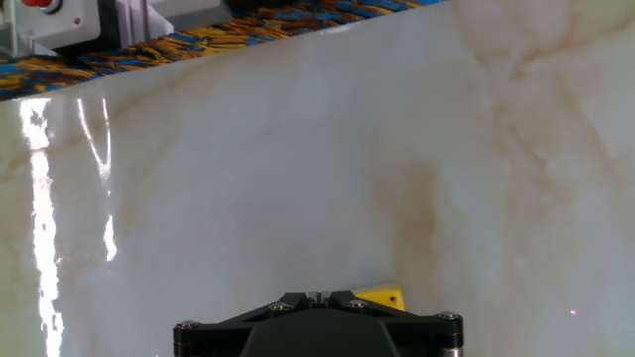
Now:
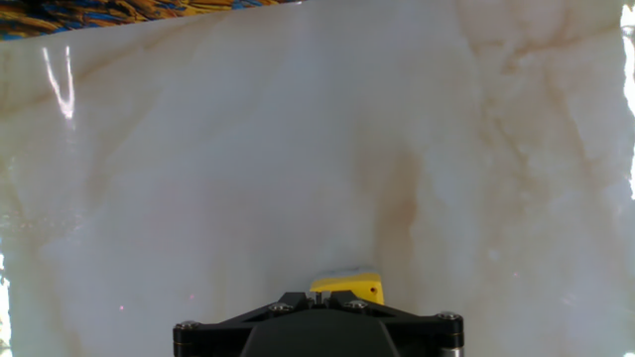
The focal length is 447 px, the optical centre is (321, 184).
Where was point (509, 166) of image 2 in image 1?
[528, 171]
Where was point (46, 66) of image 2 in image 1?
[79, 112]
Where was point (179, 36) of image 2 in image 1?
[199, 73]
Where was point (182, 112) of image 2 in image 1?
[203, 143]
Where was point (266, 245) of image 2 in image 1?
[287, 266]
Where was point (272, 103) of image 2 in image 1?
[286, 128]
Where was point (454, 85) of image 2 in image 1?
[464, 96]
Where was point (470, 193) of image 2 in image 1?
[490, 202]
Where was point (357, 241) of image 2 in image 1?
[377, 257]
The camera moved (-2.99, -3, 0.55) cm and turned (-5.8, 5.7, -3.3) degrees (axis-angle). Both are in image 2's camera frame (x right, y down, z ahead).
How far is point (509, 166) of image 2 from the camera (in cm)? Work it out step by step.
Same point in image 1: (528, 171)
Lens distortion: small
Without the rotation = (528, 171) rotated by (5.8, -5.7, 3.3) degrees = (479, 137)
Disparity in x = 479 - 509 = -30 px
Pixels from centre = 479 - 321 = 158 px
Depth = (focal length · move right - pixels from centre · move ahead) / disparity = (447 · (-2.99) - 158 · 0.55) / (-30) = (-1336.53 - 86.9) / (-30) = -1423.43 / (-30) = 47.4 cm
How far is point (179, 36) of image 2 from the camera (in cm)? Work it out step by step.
Same point in image 1: (199, 73)
Lens distortion: small
Without the rotation = (199, 73) rotated by (5.8, -5.7, 3.3) degrees = (153, 10)
Disparity in x = 153 - 179 = -26 px
Pixels from centre = 153 - 321 = -168 px
Depth = (focal length · move right - pixels from centre · move ahead) / disparity = (447 · (-2.99) - (-168) · 0.55) / (-26) = (-1336.53 - (-92.4)) / (-26) = -1244.13 / (-26) = 47.9 cm
